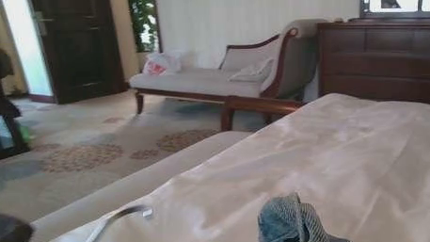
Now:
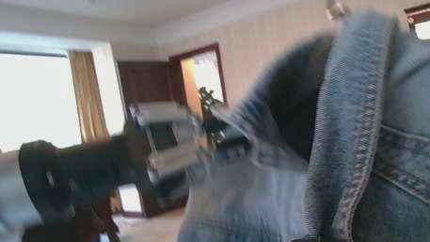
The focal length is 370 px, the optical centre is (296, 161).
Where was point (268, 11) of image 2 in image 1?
out of view
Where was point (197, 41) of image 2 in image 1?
out of view
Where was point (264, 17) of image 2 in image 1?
out of view
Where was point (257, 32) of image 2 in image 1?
out of view
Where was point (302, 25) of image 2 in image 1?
out of view
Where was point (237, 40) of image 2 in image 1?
out of view
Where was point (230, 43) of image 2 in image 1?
out of view
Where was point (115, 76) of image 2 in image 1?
out of view
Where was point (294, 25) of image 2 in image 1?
out of view
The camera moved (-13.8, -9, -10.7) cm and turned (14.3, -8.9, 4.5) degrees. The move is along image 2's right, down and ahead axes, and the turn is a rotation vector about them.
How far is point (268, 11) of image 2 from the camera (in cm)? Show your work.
Match in image 1: out of view, so can't triangulate
Depth by eye ≈ 410.1 cm
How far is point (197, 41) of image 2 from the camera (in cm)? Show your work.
Match in image 1: out of view, so can't triangulate
Depth by eye ≈ 468.9 cm
